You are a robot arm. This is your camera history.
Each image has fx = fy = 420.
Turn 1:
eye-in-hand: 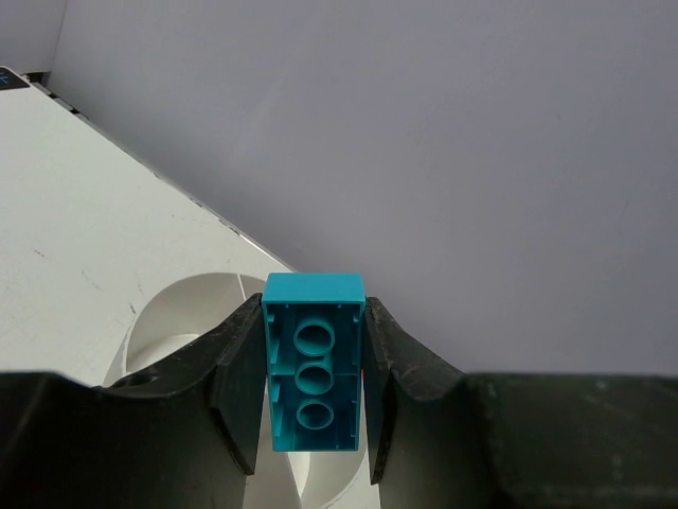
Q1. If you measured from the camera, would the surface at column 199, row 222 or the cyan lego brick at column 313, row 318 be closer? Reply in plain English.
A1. Between the surface at column 199, row 222 and the cyan lego brick at column 313, row 318, the one closer to the camera is the cyan lego brick at column 313, row 318.

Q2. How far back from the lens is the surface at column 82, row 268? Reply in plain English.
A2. The distance between the lens and the surface at column 82, row 268 is 322 mm.

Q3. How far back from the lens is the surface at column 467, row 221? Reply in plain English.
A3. The surface at column 467, row 221 appears at a camera distance of 459 mm.

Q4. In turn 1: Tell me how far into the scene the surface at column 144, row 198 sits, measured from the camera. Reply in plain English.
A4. The camera is separated from the surface at column 144, row 198 by 421 mm.

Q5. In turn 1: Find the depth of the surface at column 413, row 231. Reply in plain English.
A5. The camera sees the surface at column 413, row 231 at a depth of 477 mm.

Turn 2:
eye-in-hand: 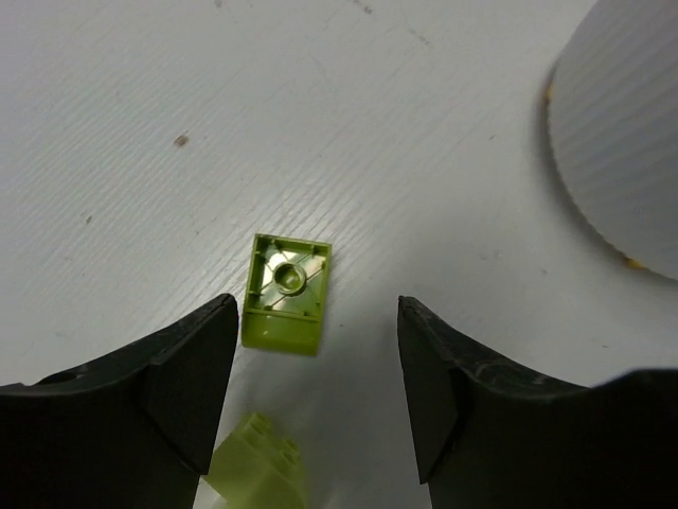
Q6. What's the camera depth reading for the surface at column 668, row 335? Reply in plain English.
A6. From the lens, the surface at column 668, row 335 is about 191 mm away.

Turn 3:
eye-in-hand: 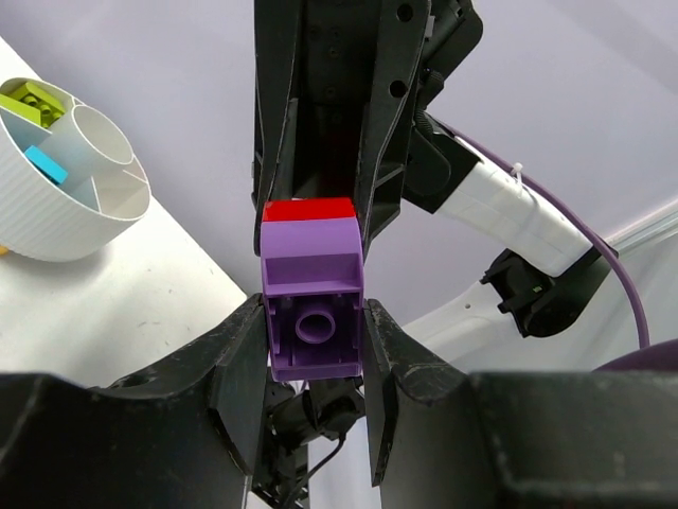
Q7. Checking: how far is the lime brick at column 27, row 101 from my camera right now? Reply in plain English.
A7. The image puts the lime brick at column 27, row 101 at a depth of 349 mm.

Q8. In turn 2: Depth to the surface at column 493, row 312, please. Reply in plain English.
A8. In camera coordinates, the surface at column 493, row 312 has a depth of 190 mm.

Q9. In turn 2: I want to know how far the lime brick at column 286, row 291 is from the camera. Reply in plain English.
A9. The lime brick at column 286, row 291 is at a depth of 167 mm.

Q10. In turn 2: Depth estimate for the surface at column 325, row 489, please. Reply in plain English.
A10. The camera sees the surface at column 325, row 489 at a depth of 178 mm.

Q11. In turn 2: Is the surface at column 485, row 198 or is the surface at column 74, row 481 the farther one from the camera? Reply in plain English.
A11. For the surface at column 485, row 198 versus the surface at column 74, row 481, the deeper object is the surface at column 485, row 198.

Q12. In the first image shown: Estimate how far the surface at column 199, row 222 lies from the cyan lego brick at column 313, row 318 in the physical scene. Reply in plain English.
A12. A straight line from the cyan lego brick at column 313, row 318 to the surface at column 199, row 222 would be 346 mm long.

